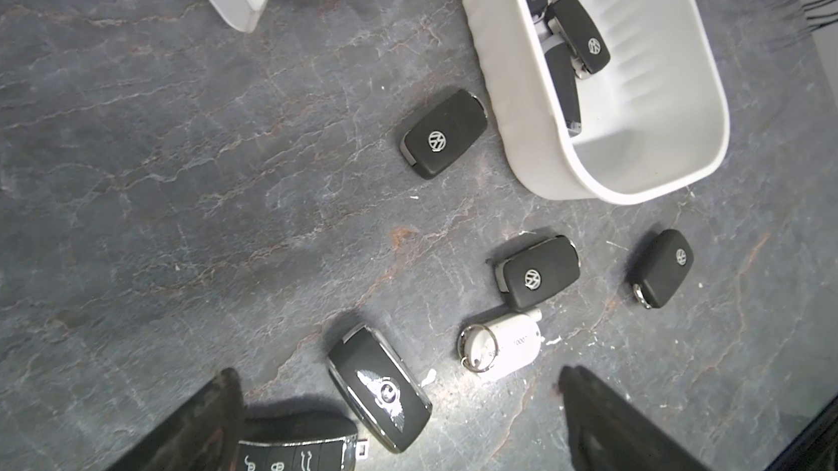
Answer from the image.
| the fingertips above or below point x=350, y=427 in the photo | above |
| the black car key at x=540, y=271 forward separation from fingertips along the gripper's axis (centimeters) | 11.7 |
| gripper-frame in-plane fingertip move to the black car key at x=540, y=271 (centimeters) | 9.4 to the right; 5.9 down |
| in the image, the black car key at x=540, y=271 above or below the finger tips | above |
